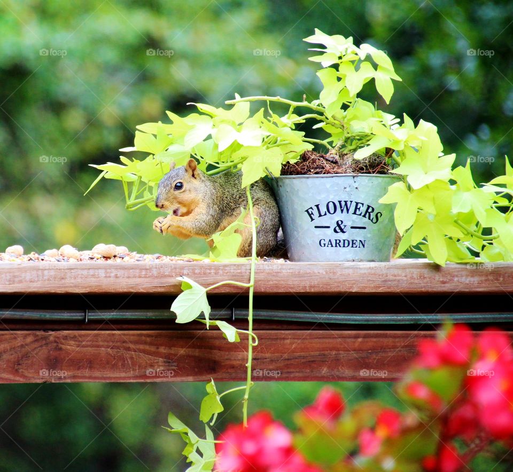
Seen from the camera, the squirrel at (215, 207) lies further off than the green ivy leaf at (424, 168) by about 0.27 meters.
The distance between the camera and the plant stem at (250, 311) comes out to 1.17 meters.
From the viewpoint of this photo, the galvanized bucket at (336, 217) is 1.30 meters away.
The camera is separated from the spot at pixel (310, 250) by 1.31 meters.
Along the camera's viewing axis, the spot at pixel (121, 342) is 1.19 meters out.
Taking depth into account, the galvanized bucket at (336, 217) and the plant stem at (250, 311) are 0.20 meters apart.
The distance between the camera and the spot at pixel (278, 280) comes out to 1.19 meters.
